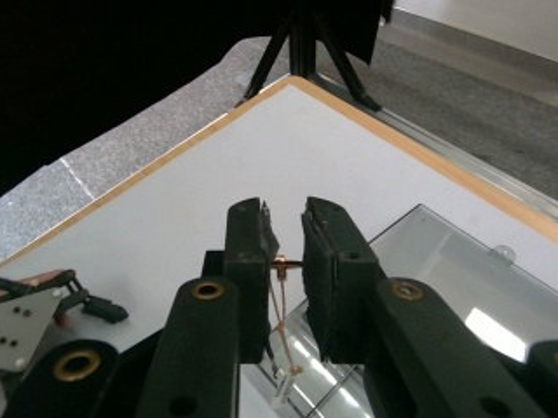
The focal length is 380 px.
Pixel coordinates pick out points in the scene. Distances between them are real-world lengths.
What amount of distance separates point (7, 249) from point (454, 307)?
1.385m

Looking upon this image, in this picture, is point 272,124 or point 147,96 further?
point 147,96

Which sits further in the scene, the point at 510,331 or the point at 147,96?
the point at 147,96

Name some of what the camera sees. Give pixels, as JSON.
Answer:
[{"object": "thin copper earring", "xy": [279, 302]}]

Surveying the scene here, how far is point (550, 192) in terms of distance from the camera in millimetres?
1239

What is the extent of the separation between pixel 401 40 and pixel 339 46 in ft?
1.603

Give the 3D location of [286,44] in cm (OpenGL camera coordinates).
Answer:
(3.5, 78.3, -180.2)

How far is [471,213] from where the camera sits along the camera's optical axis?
0.420 metres

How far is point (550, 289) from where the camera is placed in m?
0.367

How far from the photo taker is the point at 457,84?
154.6cm

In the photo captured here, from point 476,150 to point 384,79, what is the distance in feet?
1.576

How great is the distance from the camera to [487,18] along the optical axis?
1529 mm

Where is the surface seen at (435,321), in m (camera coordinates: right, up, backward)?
(0.026, -0.018, -0.064)

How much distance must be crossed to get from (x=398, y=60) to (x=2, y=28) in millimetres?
1433

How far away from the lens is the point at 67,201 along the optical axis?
1.329 m

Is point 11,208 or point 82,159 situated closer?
point 11,208

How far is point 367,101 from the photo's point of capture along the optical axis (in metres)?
1.474

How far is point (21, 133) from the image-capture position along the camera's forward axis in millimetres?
1069
